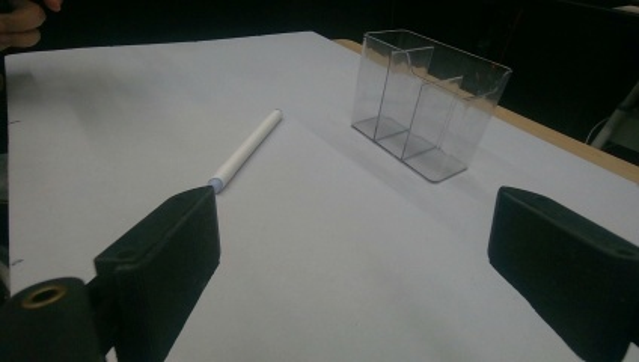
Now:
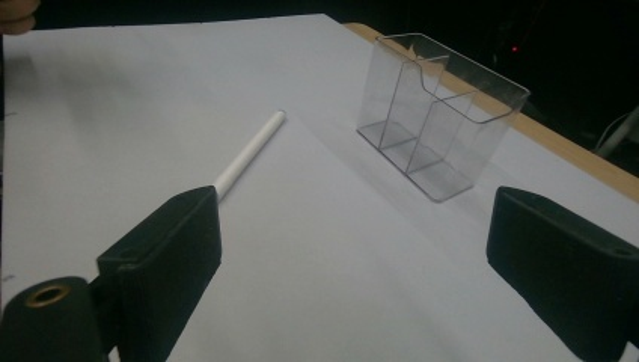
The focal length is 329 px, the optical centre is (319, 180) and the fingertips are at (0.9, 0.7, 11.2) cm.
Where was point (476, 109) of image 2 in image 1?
[464, 91]
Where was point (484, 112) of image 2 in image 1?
[471, 94]
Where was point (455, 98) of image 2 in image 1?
[444, 82]
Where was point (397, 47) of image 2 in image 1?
[384, 42]
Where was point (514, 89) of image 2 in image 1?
[496, 69]
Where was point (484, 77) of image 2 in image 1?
[468, 63]
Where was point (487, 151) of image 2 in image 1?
[475, 134]
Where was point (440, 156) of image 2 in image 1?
[433, 143]
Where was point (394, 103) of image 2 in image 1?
[384, 101]
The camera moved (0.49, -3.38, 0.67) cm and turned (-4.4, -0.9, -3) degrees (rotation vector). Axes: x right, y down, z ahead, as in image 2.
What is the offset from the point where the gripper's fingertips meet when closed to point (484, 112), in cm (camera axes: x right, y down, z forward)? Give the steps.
In image 1: (471, 94)
Lens distortion: small
Corrected for the turn = (471, 94) rotated by (4.4, 0.9, 3) degrees = (486, 74)
Shift in y = 74 - 112 = -38 px
Pixels from centre = 74 - 180 = -106 px
Depth = (focal length × move down - pixels from centre × move ahead) / shift = (329 × (-3.38) - (-106) × 0.67) / (-38) = (-1112.02 - (-71.02)) / (-38) = -1041 / (-38) = 27.4 cm
Right of the camera ≈ 13.9 cm
Down from the camera ≈ -5.7 cm
From the fingertips = (right, down, depth) - fingertips = (13.9, -5.7, 27.4) - (0.9, 0.7, 11.2) = (13.0, -6.4, 16.2) cm
Would the fingertips close on that exact spot? no
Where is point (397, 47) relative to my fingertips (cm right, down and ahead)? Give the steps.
In image 1: (384, 42)
Lens distortion: small
Corrected for the turn = (384, 42) rotated by (4.4, 0.9, 3) degrees = (400, 15)
Shift in y = 15 - 47 = -32 px
Pixels from centre = 15 - 180 = -165 px
Depth = (focal length × move down - pixels from centre × move ahead) / shift = (329 × (-3.38) - (-165) × 0.67) / (-32) = (-1112.02 - (-110.55)) / (-32) = -1001.47 / (-32) = 31.3 cm
Right of the camera = (x - centre x) × depth / focal length = (397 - 319) × 31.3 / 329 = 7.4 cm
Down from the camera = (y - centre y) × depth / focal length = (47 - 180) × 31.3 / 329 = -12.7 cm
From the fingertips = (right, down, depth) - fingertips = (7.4, -12.7, 31.3) - (0.9, 0.7, 11.2) = (6.5, -13.4, 20.1) cm
Would the fingertips close on that exact spot? no
